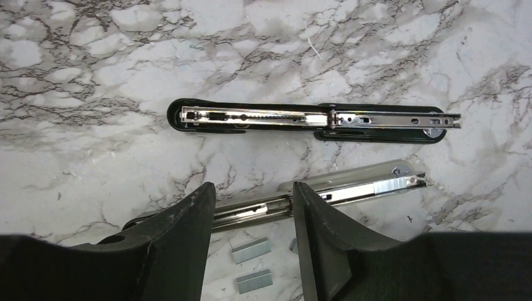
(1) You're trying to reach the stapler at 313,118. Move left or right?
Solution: right
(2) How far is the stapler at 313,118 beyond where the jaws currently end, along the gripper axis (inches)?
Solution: 3.9
